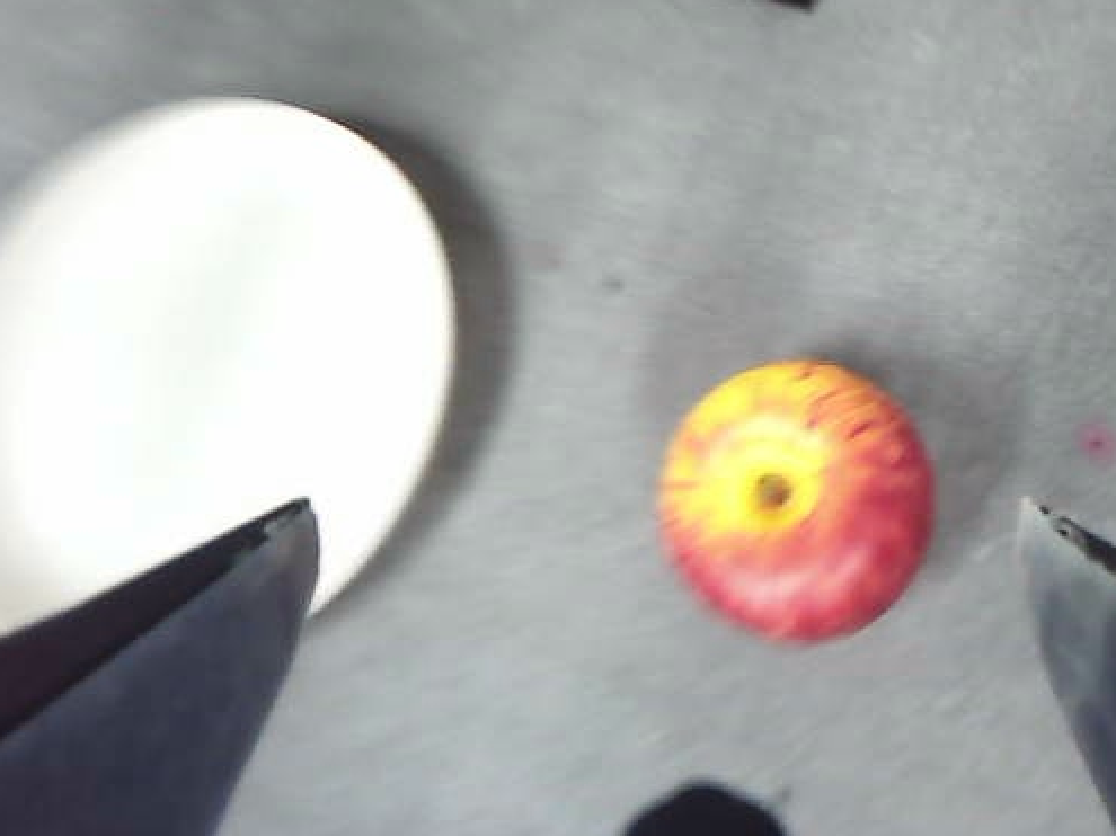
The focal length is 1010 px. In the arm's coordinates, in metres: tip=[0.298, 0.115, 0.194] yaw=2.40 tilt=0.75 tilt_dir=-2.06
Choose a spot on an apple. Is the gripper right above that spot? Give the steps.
Apple: at (796, 496)
Going straight down, the gripper lands at: (802, 608)
Offset right in the picture ≈ 0.000 m
Offset up in the picture ≈ 0.027 m
Picture right, in the arm's axes = (cos(yaw), sin(yaw)) = (cos(2.40), sin(2.40)) = (-0.737, 0.675)
Picture up, in the arm's axes = (-sin(yaw), cos(yaw)) = (-0.675, -0.737)
Move = offset right · picture right + offset up · picture up = 0.000 · (-0.737, 0.675) + 0.027 · (-0.675, -0.737) = (-0.018, -0.020) m
Goal = tip + move = (0.298, 0.115) + (-0.018, -0.020) = (0.280, 0.095) m
Length of the move = √((-0.018)² + (-0.020)²) = 0.027 m
Lined up (within 0.02 m)? 0.027 ≥ 0.02, so no
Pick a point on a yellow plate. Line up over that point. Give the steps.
Yellow plate: at (190, 343)
Going straight down, the gripper lands at: (802, 608)
Offset right in the picture ≈ -0.229 m
Offset up in the picture ≈ 0.101 m
Picture right, in the arm's axes = (cos(yaw), sin(yaw)) = (cos(2.40), sin(2.40)) = (-0.737, 0.675)
Picture up, in the arm's axes = (-sin(yaw), cos(yaw)) = (-0.675, -0.737)
Move = offset right · picture right + offset up · picture up = -0.229 · (-0.737, 0.675) + 0.101 · (-0.675, -0.737) = (0.101, -0.229) m
Goal = tip + move = (0.298, 0.115) + (0.101, -0.229) = (0.399, -0.114) m
Length of the move = √(0.101² + (-0.229)²) = 0.250 m
Lined up before the move (within 0.02 m)? 0.250 ≥ 0.02, so no
